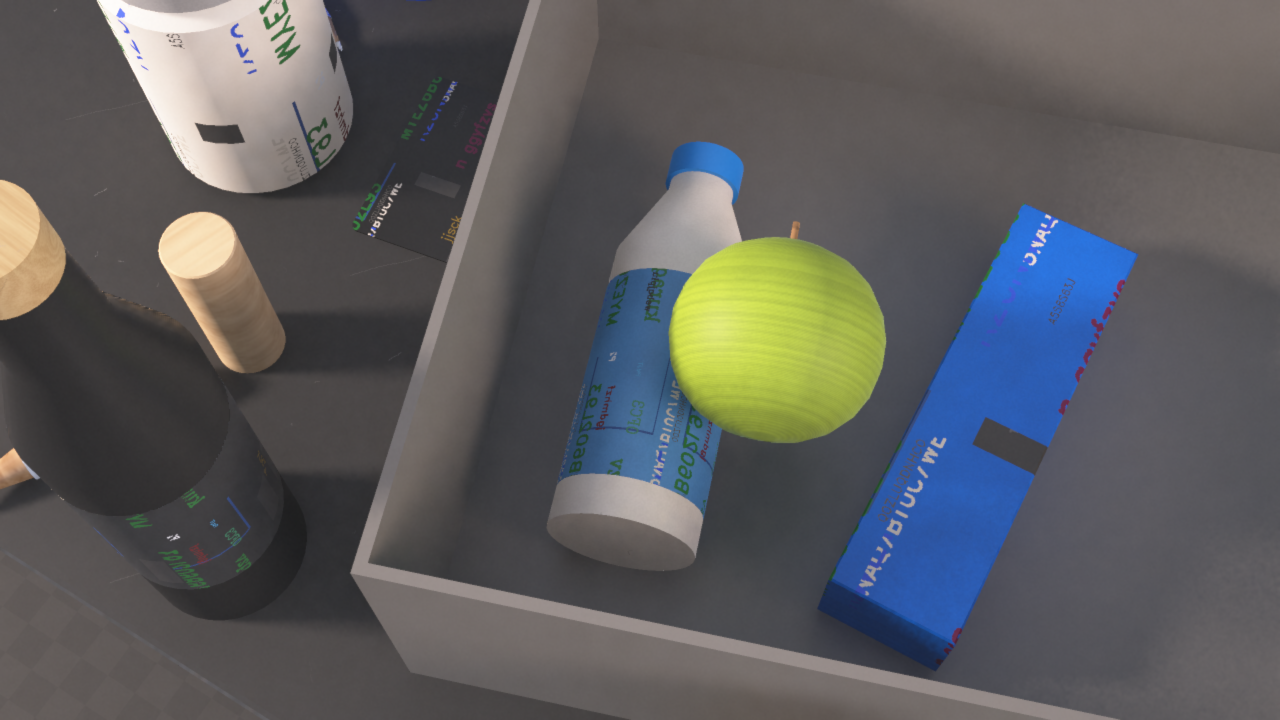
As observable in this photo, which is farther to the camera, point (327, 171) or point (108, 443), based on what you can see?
point (327, 171)

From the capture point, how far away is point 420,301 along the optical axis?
1.953 feet

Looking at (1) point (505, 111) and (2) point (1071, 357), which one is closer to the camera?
(1) point (505, 111)

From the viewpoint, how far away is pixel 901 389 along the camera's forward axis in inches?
22.59

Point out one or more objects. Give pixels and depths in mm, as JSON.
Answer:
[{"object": "bottle", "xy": [138, 430], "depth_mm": 404}, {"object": "card", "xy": [430, 171], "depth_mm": 622}]

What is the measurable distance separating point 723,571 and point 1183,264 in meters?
0.236

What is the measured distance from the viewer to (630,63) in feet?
2.115

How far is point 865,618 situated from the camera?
51.5 cm

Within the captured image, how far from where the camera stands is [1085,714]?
0.401 m

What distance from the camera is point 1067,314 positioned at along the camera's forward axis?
1.790ft

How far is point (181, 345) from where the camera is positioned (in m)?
0.420

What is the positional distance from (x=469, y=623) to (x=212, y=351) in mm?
206

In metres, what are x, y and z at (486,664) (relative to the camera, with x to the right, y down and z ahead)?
(-0.052, 0.104, 0.489)

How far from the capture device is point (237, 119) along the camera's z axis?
1.852ft

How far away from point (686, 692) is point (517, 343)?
0.582 feet

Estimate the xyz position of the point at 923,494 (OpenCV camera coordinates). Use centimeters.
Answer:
(10.2, 4.8, 51.4)

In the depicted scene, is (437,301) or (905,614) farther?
(905,614)

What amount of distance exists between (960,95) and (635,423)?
236 millimetres
